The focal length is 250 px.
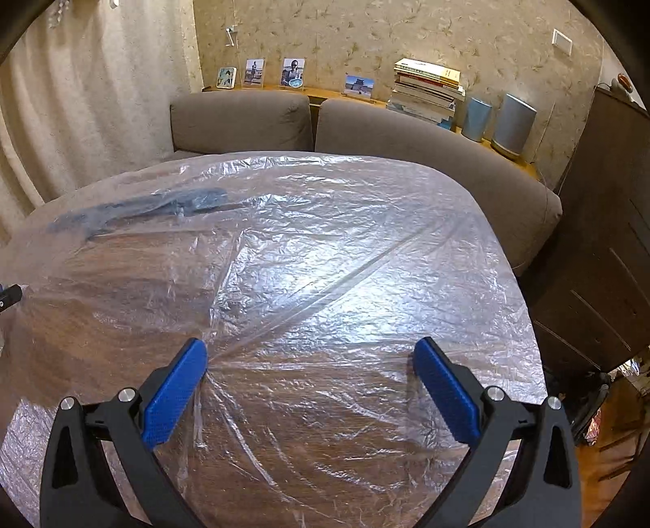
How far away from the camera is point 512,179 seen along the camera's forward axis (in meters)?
0.54

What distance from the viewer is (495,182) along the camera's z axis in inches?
22.66

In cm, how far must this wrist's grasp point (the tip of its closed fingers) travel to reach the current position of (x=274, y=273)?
4.3

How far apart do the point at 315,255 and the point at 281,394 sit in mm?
75

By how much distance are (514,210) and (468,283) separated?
28.56 inches

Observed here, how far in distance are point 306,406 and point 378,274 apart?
0.08 meters

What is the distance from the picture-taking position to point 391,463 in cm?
7.7

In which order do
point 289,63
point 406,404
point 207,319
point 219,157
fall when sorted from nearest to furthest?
1. point 406,404
2. point 207,319
3. point 219,157
4. point 289,63

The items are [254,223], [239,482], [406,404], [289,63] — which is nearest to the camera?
[239,482]

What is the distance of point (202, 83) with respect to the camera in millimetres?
1116

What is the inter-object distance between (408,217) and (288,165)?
0.10 metres

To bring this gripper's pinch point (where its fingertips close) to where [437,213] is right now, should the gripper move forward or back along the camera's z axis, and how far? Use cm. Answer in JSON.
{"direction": "forward", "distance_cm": 3.4}

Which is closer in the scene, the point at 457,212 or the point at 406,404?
the point at 406,404

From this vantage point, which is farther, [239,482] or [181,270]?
[181,270]

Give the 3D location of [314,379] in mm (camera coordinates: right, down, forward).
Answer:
(0, 45, 99)

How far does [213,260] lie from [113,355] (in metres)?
0.08

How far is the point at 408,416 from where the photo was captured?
0.09 meters

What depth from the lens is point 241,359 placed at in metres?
0.10

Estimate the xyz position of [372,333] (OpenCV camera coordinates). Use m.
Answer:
(0.026, 0.028, 0.112)

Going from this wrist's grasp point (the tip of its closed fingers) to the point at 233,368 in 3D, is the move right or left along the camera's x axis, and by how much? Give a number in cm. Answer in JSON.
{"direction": "left", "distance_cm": 3.7}

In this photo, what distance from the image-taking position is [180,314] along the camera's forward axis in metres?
0.12

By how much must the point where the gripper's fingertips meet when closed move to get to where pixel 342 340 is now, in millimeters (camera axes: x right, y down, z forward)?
(11, -6, -20)

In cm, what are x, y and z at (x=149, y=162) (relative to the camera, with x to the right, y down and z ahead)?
(-94.5, -63.4, 109.2)

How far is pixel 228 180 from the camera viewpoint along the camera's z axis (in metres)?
0.18

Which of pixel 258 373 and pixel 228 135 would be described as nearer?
pixel 258 373

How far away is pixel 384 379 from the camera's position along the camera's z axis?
99mm

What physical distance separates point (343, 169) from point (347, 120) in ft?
2.23
